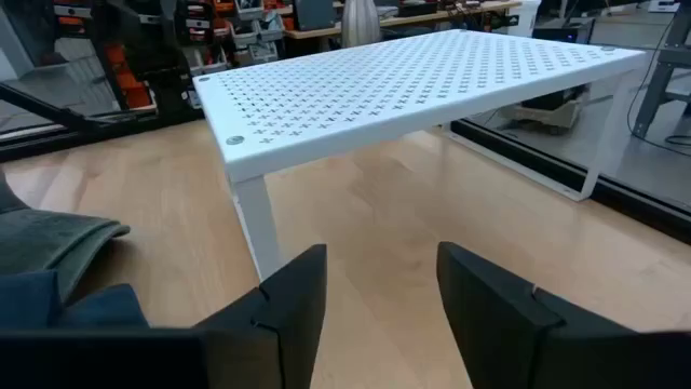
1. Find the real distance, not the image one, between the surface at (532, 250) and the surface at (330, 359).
19 centimetres
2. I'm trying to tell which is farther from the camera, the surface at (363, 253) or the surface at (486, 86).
the surface at (363, 253)
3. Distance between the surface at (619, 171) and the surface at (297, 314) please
243 centimetres
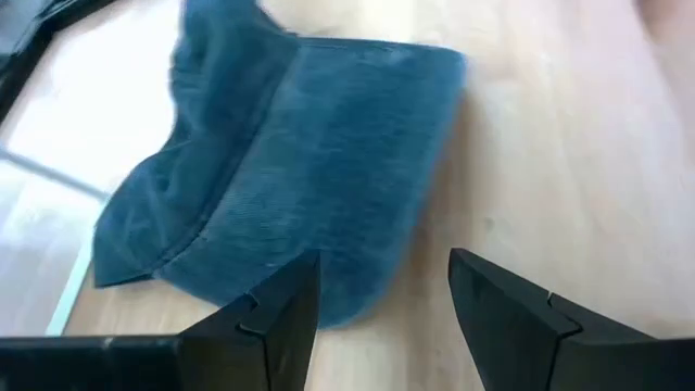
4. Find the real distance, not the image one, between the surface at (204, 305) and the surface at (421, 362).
11 centimetres
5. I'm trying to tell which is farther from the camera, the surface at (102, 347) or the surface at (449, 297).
the surface at (449, 297)
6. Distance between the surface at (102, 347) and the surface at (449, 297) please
12 centimetres
